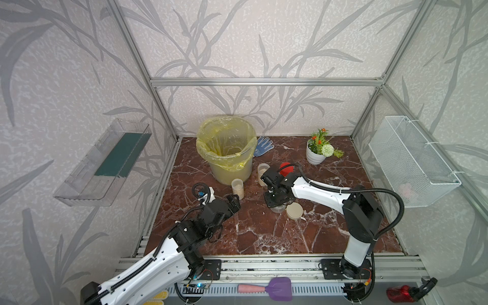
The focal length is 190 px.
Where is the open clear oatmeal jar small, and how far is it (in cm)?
(238, 183), 88.3 cm
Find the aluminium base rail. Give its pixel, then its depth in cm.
(201, 269), 66.9 cm
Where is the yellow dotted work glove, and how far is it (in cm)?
(164, 294), 69.6 cm
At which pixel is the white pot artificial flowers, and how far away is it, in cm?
(318, 147), 98.3 cm
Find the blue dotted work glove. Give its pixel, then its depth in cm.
(264, 145), 118.5 cm
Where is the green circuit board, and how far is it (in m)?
(195, 286), 0.717 m
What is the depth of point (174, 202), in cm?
94.6
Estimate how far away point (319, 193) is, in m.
0.550
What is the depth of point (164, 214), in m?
0.905
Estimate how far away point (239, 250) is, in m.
0.800
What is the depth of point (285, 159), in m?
1.115
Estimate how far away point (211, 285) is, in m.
0.718
